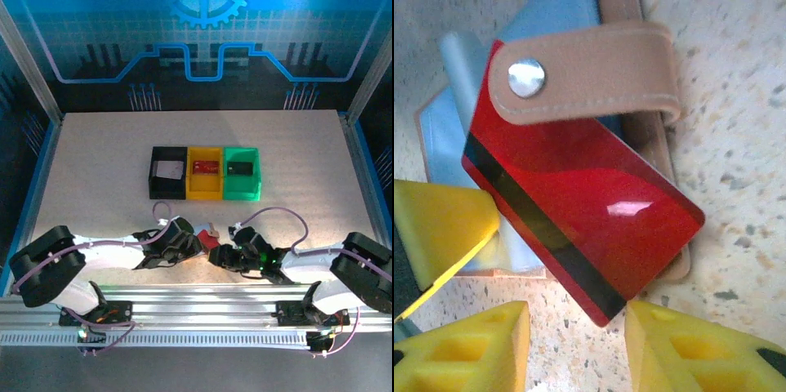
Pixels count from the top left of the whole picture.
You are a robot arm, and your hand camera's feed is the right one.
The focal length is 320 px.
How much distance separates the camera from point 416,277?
0.09 metres

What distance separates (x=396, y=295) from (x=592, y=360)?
6.9cm

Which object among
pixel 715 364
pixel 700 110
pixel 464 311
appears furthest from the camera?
pixel 464 311

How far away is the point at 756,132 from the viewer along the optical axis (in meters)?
0.07

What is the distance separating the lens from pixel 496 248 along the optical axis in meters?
0.13

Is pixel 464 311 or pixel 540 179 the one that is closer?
pixel 540 179

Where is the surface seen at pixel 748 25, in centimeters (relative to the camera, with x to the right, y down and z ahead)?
(3.6, -3.9, 7.5)

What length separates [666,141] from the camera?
0.09 meters

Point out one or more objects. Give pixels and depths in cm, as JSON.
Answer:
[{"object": "table", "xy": [767, 163], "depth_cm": 7.4}]

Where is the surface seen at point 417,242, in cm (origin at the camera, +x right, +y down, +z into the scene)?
(-5.0, 1.4, 9.0)

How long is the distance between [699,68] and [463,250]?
3.44 inches

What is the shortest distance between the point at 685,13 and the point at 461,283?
0.569 ft

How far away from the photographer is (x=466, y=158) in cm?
12.6

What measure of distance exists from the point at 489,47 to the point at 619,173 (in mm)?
108

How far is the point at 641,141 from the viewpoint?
0.09 metres

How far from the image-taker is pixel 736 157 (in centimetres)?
7.8

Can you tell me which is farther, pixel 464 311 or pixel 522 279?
pixel 464 311

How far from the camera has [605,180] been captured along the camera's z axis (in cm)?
8.7
